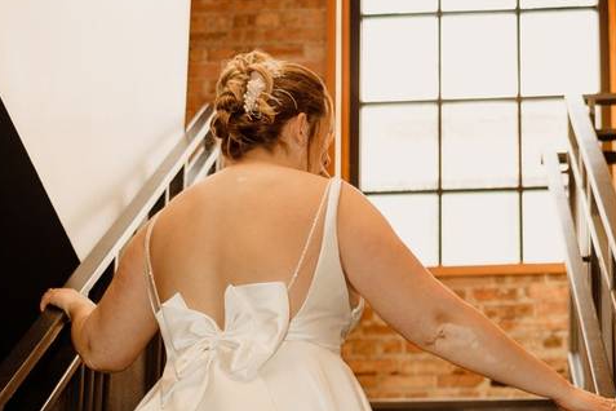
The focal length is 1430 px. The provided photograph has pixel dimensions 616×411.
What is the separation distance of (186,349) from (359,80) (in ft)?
20.5

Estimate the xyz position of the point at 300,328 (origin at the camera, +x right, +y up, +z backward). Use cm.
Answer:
(-1, -23, -268)

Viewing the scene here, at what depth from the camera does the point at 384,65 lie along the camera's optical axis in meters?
8.88

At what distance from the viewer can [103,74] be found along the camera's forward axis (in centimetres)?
464

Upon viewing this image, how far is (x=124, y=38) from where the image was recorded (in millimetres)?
4921

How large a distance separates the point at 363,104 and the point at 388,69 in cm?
27

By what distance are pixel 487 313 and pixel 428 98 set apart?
1428 millimetres

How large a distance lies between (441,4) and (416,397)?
2.49m

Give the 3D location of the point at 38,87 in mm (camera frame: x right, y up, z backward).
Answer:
(-723, 316, -3825)

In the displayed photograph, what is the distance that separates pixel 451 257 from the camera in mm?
8485

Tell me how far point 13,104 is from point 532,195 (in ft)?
17.5

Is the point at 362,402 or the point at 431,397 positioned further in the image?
the point at 431,397

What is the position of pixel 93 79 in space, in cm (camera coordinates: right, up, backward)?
(-67, 40, -450)

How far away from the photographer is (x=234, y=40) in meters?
8.64

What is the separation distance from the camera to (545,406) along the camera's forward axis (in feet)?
18.8

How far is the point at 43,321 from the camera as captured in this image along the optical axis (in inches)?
127

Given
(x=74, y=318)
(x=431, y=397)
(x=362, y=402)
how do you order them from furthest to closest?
(x=431, y=397)
(x=74, y=318)
(x=362, y=402)

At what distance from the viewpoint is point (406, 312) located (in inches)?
109

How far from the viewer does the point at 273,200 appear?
2.73 m

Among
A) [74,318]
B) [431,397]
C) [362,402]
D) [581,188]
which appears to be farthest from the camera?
[431,397]

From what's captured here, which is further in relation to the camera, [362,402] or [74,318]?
[74,318]

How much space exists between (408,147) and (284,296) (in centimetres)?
614

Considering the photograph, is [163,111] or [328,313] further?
[163,111]
